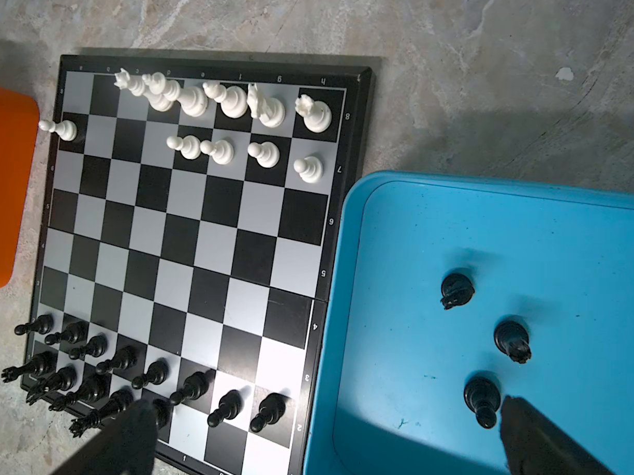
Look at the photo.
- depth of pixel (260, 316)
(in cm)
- 24 cm
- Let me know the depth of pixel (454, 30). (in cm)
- 21 cm
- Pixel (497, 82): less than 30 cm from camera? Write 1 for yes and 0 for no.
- 1
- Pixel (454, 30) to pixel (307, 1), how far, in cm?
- 10 cm
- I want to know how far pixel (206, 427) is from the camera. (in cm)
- 26 cm
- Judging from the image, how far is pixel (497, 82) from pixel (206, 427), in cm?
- 29 cm
